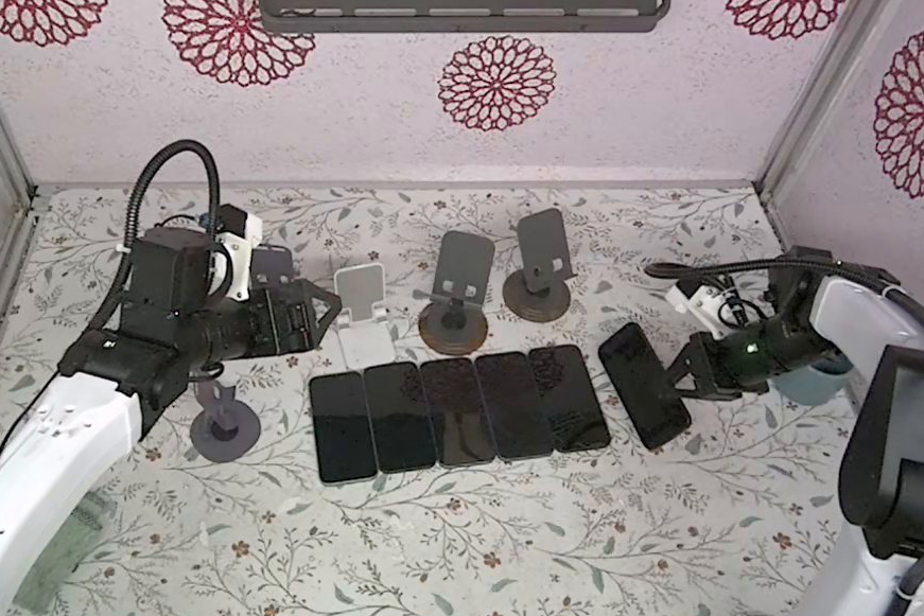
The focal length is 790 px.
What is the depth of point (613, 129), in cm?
121.6
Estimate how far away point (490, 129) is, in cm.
122.1
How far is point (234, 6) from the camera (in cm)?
104.7
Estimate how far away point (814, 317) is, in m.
0.715
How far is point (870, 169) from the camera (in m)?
1.046
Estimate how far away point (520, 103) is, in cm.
118.3
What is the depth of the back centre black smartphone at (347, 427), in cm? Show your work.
Actual span ≈ 15.1 cm
Edge pixels: (347, 369), (347, 485)
Span in pixels = 485 - 369 = 116 px
Depth = focal length × actual span / span in pixels = 790 × 15.1 / 116 = 102.8 cm
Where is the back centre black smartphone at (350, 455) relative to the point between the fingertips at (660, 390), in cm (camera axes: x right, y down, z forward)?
-36.7, 8.0, 1.3
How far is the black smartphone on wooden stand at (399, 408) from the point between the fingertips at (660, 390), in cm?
31.4
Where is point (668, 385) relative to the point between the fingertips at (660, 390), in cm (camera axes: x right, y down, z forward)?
0.5, -0.8, -1.2
